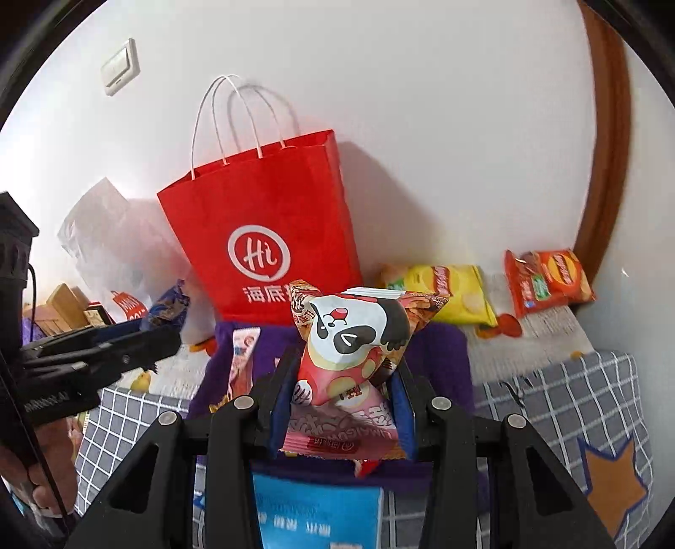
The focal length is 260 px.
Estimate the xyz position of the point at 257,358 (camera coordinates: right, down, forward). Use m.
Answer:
(-0.125, 0.105, 0.360)

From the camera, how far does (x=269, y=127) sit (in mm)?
295

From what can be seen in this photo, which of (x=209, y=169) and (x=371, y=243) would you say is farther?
(x=371, y=243)

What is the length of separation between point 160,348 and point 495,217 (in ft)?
1.49

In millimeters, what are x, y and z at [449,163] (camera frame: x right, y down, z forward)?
(151, -176, 319)

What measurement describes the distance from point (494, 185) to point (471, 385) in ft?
0.96

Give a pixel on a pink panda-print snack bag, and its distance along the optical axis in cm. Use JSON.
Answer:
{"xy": [350, 342], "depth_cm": 8.7}

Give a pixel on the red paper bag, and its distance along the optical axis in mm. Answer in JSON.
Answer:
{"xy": [270, 211], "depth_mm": 269}

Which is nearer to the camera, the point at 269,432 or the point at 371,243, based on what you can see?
the point at 269,432

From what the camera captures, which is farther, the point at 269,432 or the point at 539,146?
the point at 539,146

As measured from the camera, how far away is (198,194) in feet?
0.84

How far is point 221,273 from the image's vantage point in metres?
0.34

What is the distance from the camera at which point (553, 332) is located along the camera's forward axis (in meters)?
0.31

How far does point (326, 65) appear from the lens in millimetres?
236

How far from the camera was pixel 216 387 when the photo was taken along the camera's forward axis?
313 mm

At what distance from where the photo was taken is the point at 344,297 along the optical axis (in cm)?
10.7

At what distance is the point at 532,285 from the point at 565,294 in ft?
0.24

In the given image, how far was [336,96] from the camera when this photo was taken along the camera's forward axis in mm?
267

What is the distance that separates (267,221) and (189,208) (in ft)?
0.34
